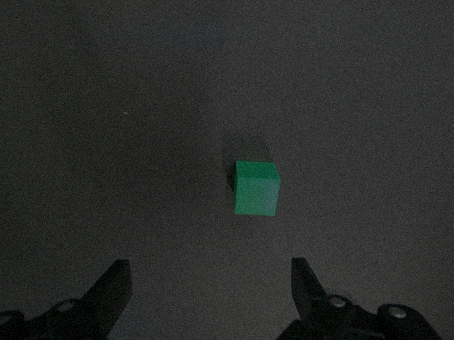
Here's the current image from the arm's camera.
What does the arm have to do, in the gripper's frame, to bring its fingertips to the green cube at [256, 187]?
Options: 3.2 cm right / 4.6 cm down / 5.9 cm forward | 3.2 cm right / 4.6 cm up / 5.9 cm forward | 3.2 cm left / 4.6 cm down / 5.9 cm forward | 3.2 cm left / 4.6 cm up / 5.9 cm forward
3.2 cm right / 4.6 cm up / 5.9 cm forward
